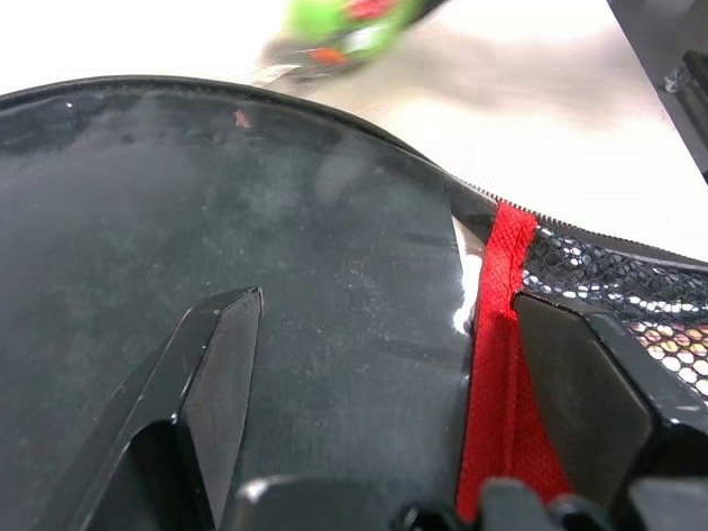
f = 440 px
From the viewpoint of this shot, is the spot at [625, 245] under 0.054 m away? Answer: No.
The red strip at [502, 333]: more than 0.19 m from the lens or not? Answer: No.
How far is the spot at [546, 221] from where the picture was taken? Answer: Around 0.124 m.
Say the depth of the spot at [637, 101]. Answer: Around 0.208 m.
Which has the lower depth value, the spot at [125, 39] or the spot at [325, 284]? Answer: The spot at [325, 284].
Relative to the camera, is the spot at [138, 390] farther off than the spot at [122, 125]? Answer: No.
